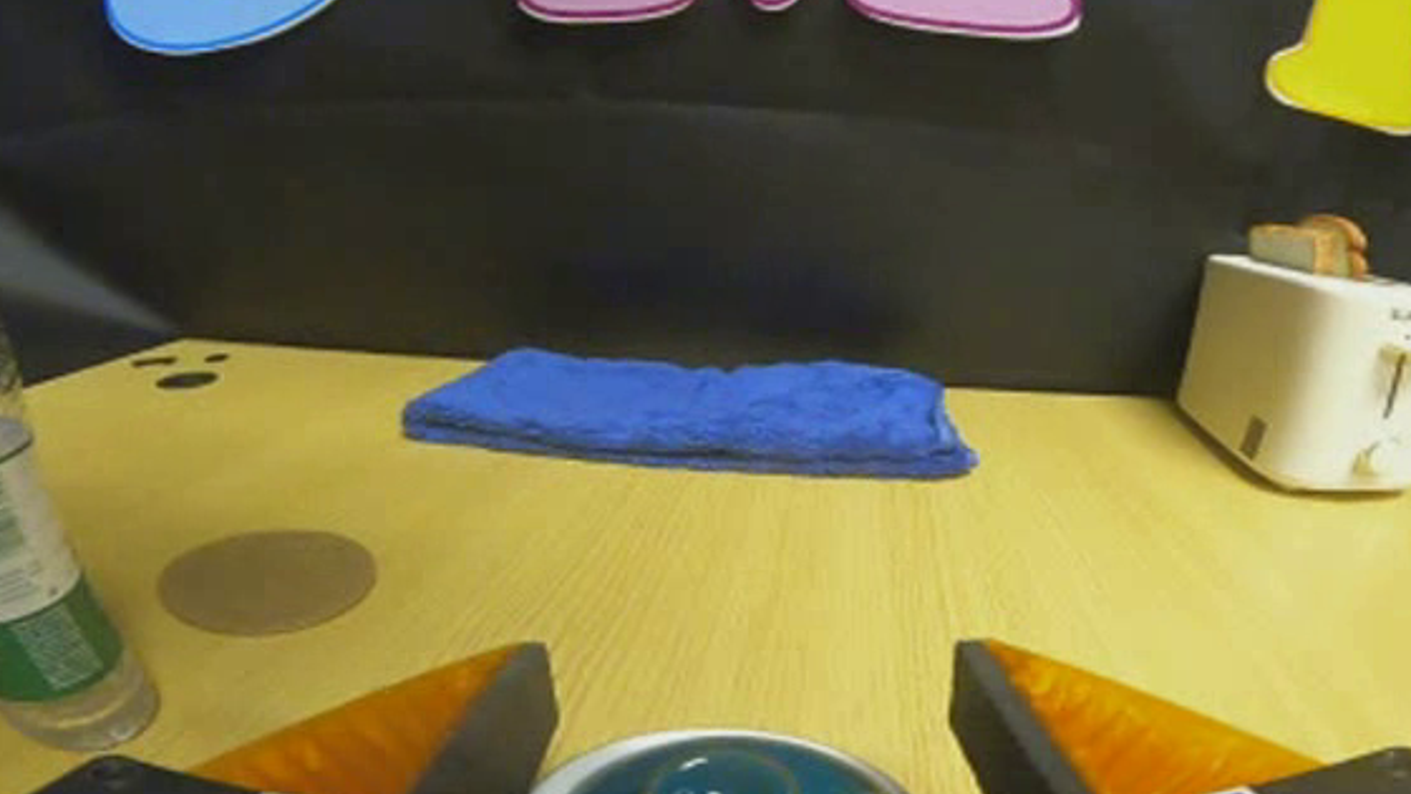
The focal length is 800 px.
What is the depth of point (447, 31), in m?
0.552
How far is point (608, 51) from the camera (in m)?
0.553
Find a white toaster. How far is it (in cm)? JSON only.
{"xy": [1324, 369], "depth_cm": 41.2}
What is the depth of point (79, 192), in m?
0.634
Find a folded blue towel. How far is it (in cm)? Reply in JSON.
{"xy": [694, 412], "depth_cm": 53.7}
